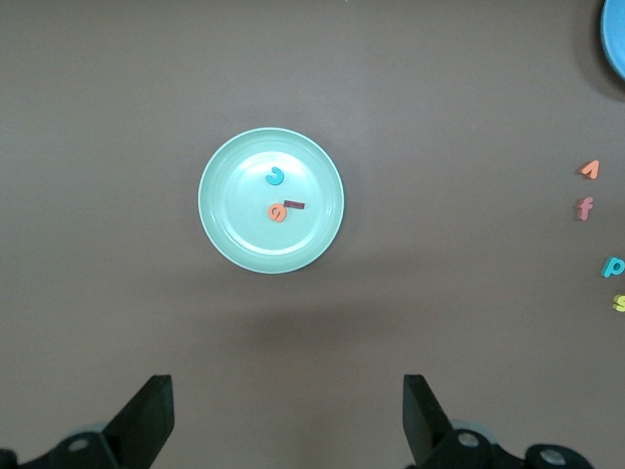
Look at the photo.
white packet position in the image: white packet not visible
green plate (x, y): <230, 231>
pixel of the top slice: can't see any top slice
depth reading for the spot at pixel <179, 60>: 52.4 cm
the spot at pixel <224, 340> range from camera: 57.2 cm
